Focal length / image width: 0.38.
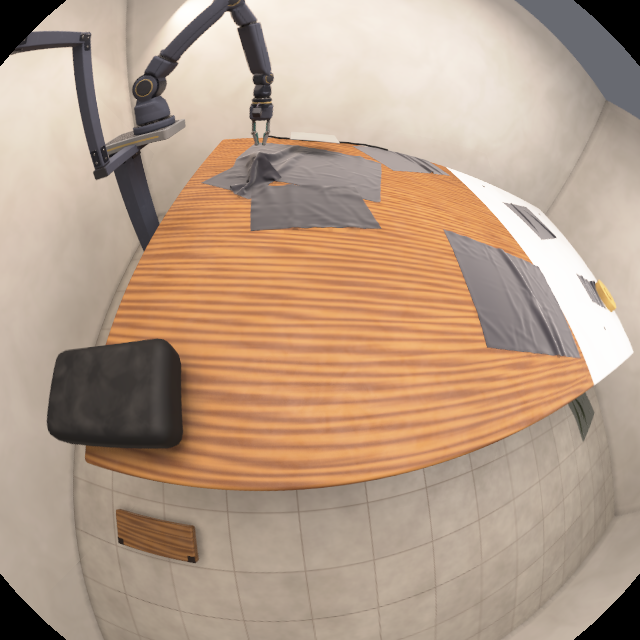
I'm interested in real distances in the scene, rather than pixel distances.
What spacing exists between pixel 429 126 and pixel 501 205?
2.786ft

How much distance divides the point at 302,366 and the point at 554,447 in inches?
78.41

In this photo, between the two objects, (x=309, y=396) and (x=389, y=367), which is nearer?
(x=309, y=396)

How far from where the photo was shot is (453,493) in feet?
2.885

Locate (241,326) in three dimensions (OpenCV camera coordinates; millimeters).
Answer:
(-139, 12, 421)

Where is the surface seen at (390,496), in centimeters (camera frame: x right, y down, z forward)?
(31.5, 78.9, 87.2)

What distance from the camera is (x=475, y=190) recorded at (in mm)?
1107

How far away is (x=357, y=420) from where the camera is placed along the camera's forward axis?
1.169 ft

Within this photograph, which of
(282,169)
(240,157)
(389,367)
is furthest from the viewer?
(240,157)

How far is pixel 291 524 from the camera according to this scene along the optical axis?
2.512 feet

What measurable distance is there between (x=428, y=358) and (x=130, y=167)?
3.182 feet

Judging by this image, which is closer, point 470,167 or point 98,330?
point 98,330

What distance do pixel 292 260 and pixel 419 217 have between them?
0.497m

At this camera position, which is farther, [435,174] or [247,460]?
[435,174]

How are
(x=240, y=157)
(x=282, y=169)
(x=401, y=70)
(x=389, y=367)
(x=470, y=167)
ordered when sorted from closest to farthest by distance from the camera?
1. (x=389, y=367)
2. (x=282, y=169)
3. (x=240, y=157)
4. (x=401, y=70)
5. (x=470, y=167)

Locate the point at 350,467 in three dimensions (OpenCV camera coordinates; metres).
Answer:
(0.045, 0.216, 0.314)

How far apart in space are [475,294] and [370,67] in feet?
5.324

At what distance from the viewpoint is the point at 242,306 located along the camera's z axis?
445 mm

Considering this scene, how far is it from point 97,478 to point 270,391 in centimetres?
124.1

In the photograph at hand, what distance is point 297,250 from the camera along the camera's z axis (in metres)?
0.550

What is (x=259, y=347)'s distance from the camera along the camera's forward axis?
404mm

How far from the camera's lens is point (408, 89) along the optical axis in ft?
3.562

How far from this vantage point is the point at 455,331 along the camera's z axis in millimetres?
481
